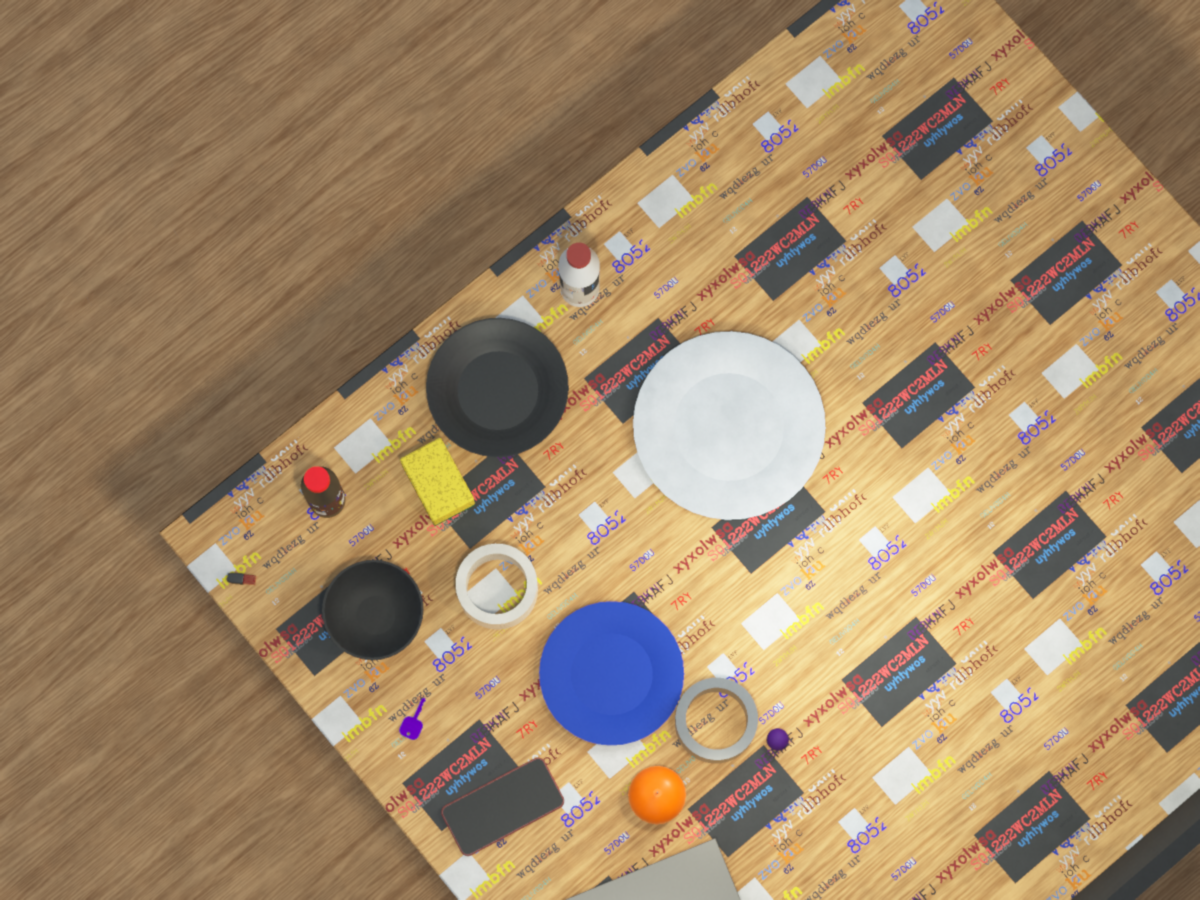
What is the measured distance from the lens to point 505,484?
3.735 meters

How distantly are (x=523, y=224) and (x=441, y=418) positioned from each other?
864 mm

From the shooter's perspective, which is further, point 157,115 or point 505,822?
point 157,115

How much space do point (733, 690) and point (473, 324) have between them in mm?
568

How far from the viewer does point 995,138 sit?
382.4cm

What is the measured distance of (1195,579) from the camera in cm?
371.1

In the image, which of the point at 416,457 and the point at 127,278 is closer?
the point at 416,457

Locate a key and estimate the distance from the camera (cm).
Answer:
(412, 724), 367.3 cm

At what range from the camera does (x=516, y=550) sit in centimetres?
367.0

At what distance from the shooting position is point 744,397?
3753 millimetres

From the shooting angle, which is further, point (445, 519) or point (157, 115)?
point (157, 115)

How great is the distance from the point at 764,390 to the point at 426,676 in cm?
55.7

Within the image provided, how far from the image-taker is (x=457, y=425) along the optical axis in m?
3.737

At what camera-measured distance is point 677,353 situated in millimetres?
3754

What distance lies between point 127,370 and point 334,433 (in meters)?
0.840

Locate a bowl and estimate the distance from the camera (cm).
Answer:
(372, 610), 370.0 cm

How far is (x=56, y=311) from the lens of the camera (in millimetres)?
4510

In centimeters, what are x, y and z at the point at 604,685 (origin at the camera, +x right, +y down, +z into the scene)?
(0.6, 29.2, 368.1)

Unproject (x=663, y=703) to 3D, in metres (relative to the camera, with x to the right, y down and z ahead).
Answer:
(0.078, 0.313, 3.669)
